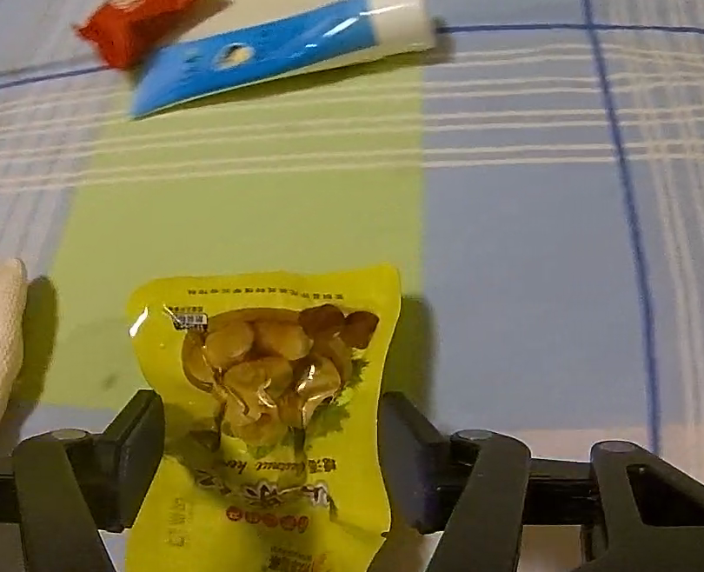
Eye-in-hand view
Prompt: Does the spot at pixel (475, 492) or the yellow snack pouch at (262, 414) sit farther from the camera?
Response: yellow snack pouch at (262, 414)

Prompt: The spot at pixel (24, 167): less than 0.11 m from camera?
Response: no

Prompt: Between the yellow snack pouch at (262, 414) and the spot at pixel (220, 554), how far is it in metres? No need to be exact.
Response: 0.04

